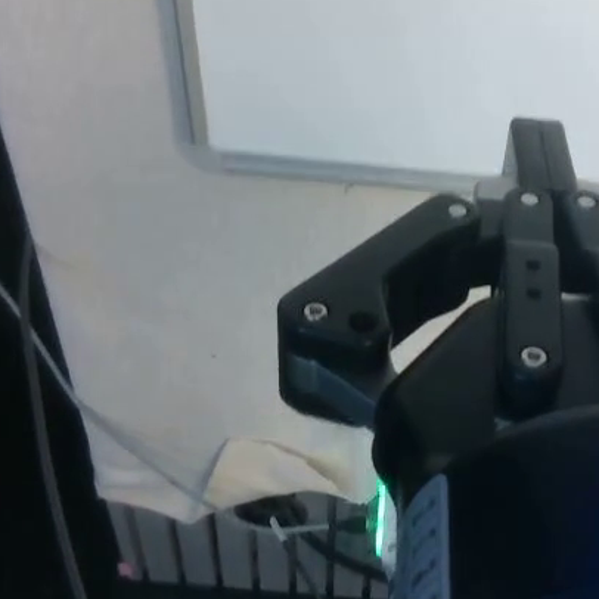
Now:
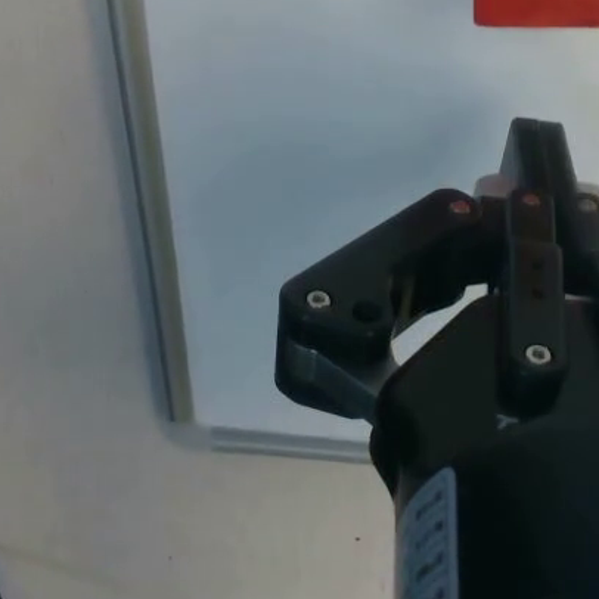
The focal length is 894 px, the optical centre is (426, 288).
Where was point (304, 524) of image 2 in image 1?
[292, 250]
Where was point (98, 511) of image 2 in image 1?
[134, 239]
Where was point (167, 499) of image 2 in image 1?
[186, 226]
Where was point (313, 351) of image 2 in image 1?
moved
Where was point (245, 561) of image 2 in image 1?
[248, 289]
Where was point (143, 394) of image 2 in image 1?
[166, 121]
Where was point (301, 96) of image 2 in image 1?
out of view
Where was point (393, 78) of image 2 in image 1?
out of view
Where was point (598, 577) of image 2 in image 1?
on the gripper
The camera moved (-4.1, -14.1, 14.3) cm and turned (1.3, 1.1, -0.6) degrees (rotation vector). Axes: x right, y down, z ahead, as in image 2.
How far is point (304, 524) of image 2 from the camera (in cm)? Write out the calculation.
Same point in image 1: (292, 250)
Lens distortion: small
With the camera's turn undone = (292, 250) rotated by (-1.3, -1.1, 0.6) degrees = (275, 269)
Shift in y = 269 − 524 = -255 px
Pixels from centre = 269 − 288 = -19 px
Depth = (focal length × move down − pixels from centre × move ahead) / shift = (894 × (-14.1) − (-19) × 14.3) / (-255) = (-12605.4 − (-271.7)) / (-255) = -12333.7 / (-255) = 48.4 cm
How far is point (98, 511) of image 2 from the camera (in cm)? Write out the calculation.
Same point in image 1: (134, 239)
Lens distortion: small
With the camera's turn undone = (134, 239) rotated by (-1.3, -1.1, 0.6) degrees = (116, 256)
Shift in y = 256 − 511 = -255 px
Pixels from centre = 256 − 288 = -32 px
Depth = (focal length × move down − pixels from centre × move ahead) / shift = (894 × (-14.1) − (-32) × 14.3) / (-255) = (-12605.4 − (-457.6)) / (-255) = -12147.8 / (-255) = 47.6 cm
